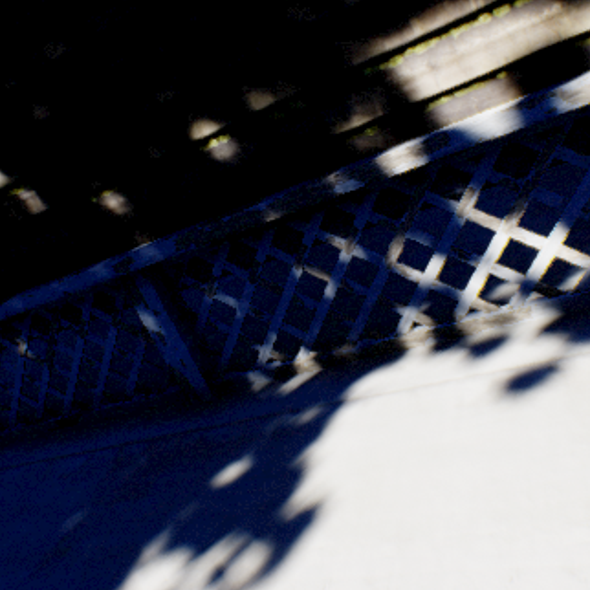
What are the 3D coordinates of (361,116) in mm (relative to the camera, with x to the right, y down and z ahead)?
(309, -843, 2640)

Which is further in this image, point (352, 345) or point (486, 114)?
point (352, 345)

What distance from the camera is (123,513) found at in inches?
122

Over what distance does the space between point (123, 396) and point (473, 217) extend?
289 cm

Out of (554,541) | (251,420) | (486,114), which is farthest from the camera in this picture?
(251,420)

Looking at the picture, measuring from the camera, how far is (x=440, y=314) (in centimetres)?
343

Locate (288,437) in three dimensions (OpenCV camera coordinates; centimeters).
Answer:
(-4, 67, 305)

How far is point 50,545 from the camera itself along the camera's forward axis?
3.16 m

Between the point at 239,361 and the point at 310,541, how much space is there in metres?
1.82

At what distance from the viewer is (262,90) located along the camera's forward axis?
8.88 ft

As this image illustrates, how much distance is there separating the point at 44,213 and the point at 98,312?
746 millimetres

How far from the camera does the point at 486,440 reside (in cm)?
243

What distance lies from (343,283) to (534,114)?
4.28 feet

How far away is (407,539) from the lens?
2.19m

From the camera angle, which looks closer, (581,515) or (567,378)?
(581,515)

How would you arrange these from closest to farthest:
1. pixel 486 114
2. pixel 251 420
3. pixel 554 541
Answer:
pixel 554 541, pixel 486 114, pixel 251 420

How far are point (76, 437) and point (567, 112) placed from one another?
363cm

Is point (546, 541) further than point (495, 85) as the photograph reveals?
No

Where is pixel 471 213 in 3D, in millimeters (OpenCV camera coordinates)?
(845, -412, 2826)

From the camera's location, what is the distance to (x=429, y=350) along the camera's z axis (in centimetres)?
315

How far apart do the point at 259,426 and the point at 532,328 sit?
1466mm

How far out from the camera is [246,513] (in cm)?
269

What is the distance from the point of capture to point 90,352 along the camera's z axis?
19.1 ft
